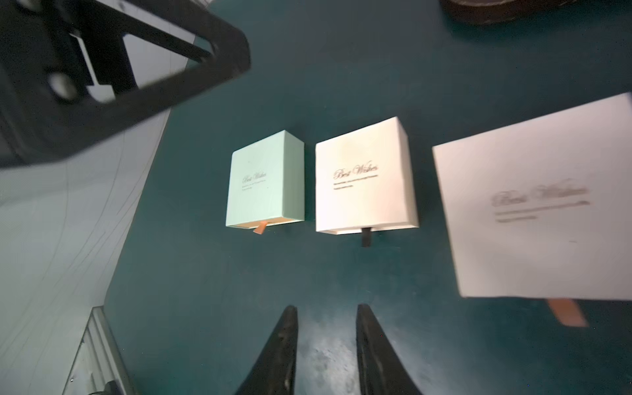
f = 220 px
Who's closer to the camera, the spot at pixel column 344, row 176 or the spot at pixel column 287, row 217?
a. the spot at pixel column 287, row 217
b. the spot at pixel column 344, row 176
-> b.
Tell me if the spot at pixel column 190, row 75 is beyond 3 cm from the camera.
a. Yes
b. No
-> a.
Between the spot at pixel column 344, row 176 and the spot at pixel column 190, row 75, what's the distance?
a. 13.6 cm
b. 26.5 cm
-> a.
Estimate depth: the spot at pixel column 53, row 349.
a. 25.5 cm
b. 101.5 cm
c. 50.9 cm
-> c.
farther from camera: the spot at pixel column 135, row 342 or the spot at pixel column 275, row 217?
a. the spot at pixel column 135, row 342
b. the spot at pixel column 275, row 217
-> a.
